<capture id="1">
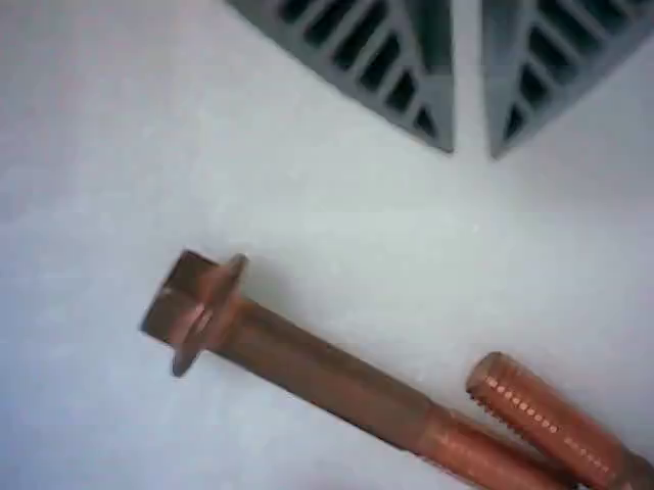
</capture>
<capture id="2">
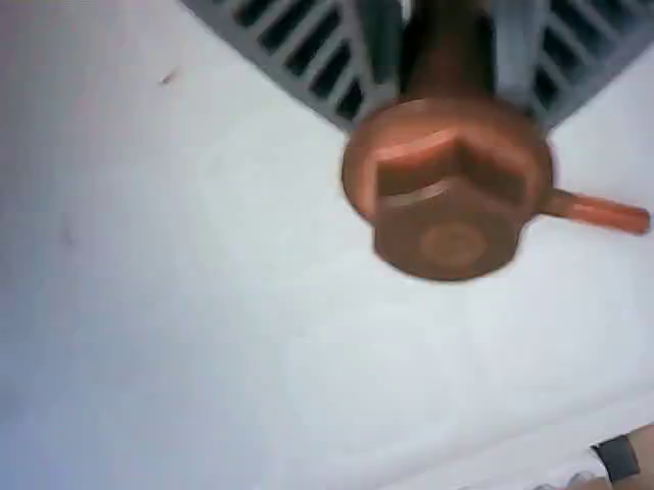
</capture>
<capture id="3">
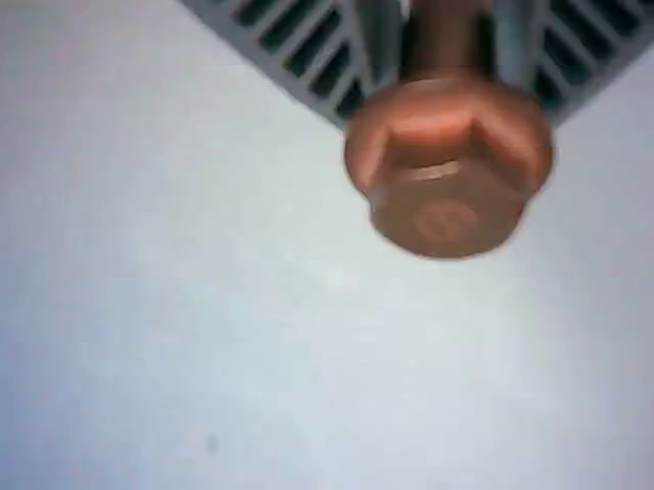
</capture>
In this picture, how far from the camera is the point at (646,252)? 18.9 cm
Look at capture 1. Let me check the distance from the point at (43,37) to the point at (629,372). 24.9 cm
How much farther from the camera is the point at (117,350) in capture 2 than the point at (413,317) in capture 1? 15.2 cm
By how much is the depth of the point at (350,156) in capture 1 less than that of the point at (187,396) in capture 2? 13.6 cm
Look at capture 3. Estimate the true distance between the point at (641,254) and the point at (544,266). 3.7 cm
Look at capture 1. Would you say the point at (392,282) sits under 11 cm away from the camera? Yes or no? no
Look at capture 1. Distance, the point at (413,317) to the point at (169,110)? 11.9 cm
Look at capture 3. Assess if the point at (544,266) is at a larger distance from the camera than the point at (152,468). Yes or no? no
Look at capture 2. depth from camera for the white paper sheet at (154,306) 32.2 cm
